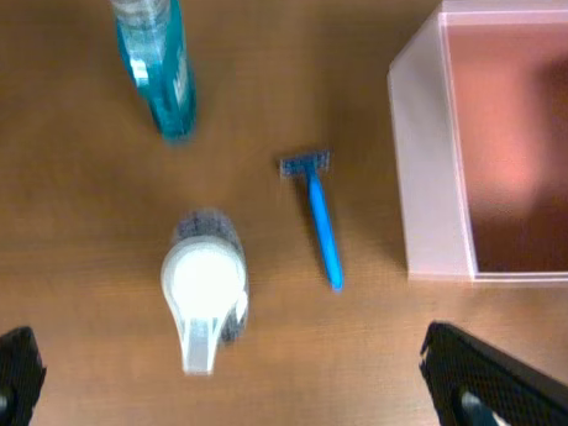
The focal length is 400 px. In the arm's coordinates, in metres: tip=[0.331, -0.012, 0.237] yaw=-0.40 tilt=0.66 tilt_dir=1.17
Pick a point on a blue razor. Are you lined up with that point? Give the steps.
Blue razor: at (305, 164)
Going straight down, the gripper lands at: (233, 318)
Error right in the picture ≈ 0.060 m
Error up in the picture ≈ 0.119 m
Picture right, in the arm's axes = (cos(yaw), sin(yaw)) = (cos(-0.40), sin(-0.40)) = (0.921, -0.389)
Picture up, in the arm's axes = (-sin(yaw), cos(yaw)) = (0.389, 0.921)
Move = error right × picture right + error up × picture up = 0.060 × (0.921, -0.389) + 0.119 × (0.389, 0.921) = (0.102, 0.086) m
New position = tip + move = (0.331, -0.012) + (0.102, 0.086) = (0.433, 0.074) m
Distance to move = √(0.102² + 0.086²) = 0.133 m
Lined up (within 0.02 m)? 0.133 ≥ 0.02, so no
